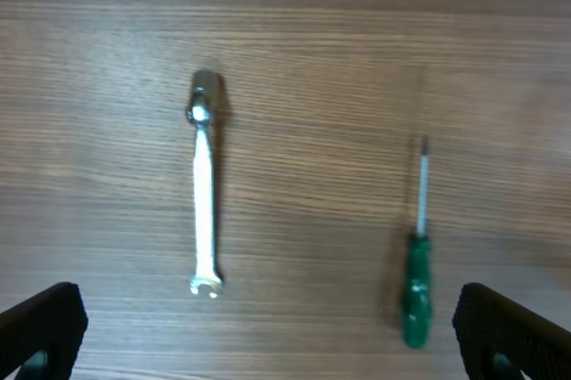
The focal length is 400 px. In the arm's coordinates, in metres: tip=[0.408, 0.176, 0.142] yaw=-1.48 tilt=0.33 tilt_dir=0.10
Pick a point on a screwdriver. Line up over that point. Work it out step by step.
Screwdriver: pixel (416, 301)
Where the gripper would land: (272, 184)
Gap right in the picture ≈ 0.091 m
Gap up in the picture ≈ -0.072 m
Picture right, in the arm's axes = (cos(yaw), sin(yaw)) = (cos(-1.48), sin(-1.48)) = (0.091, -0.996)
Picture up, in the arm's axes = (-sin(yaw), cos(yaw)) = (0.996, 0.091)
Move = gap right × picture right + gap up × picture up = 0.091 × (0.091, -0.996) + (-0.072) × (0.996, 0.091) = (-0.063, -0.097) m
Target = tip + move = (0.408, 0.176) + (-0.063, -0.097) = (0.345, 0.079) m
Distance to move = √((-0.063)² + (-0.097)²) = 0.116 m
Lined up to begin with (within 0.02 m)? 0.116 ≥ 0.02, so no
